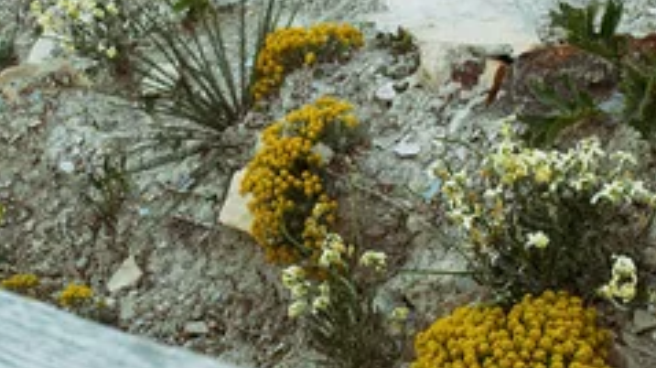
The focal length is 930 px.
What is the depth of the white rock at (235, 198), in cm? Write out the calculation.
Endpoints: (241, 168), (241, 232)
Real span ≈ 26.2 cm
Span in pixels = 232 − 168 = 64 px
Distance = focal length × real span / span in pixels = 930 × 26.2 / 64 = 380.7 cm
